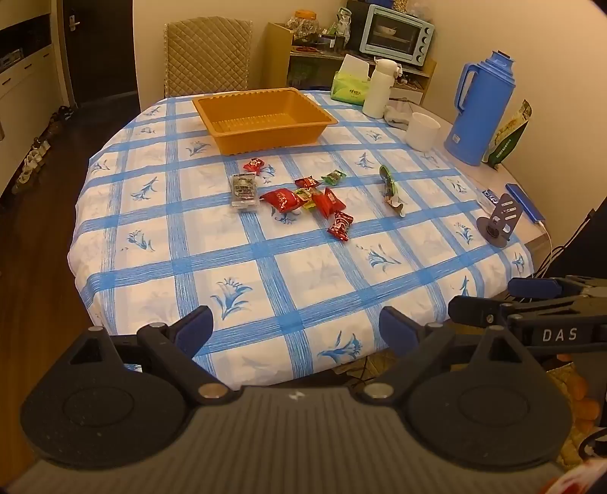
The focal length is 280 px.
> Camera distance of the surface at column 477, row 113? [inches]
24.3
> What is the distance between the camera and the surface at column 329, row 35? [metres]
1.165
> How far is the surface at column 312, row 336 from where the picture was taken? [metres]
0.328
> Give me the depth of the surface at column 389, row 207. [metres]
0.507
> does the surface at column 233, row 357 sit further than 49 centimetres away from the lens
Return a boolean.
False
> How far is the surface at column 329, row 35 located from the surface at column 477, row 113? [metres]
0.947
